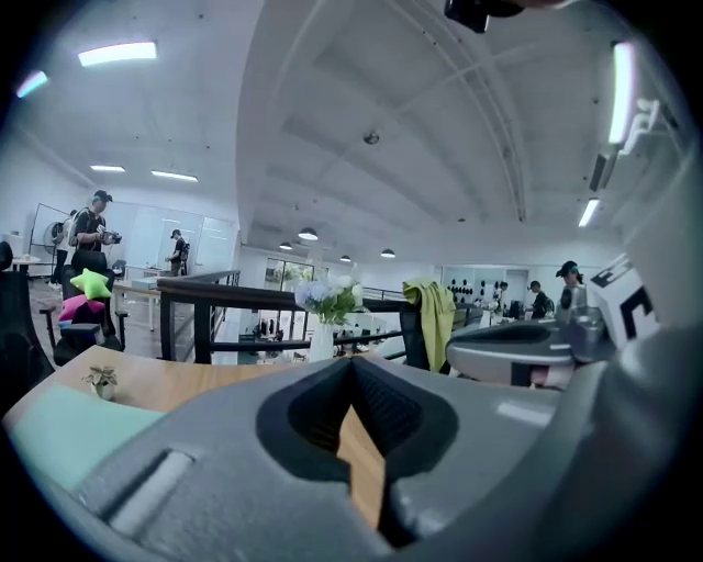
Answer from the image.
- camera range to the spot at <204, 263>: 362.0 cm
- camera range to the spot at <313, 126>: 228.2 cm
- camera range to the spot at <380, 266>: 786.2 cm
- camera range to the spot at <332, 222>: 642.8 cm
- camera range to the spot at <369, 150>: 281.1 cm
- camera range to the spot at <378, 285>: 772.1 cm
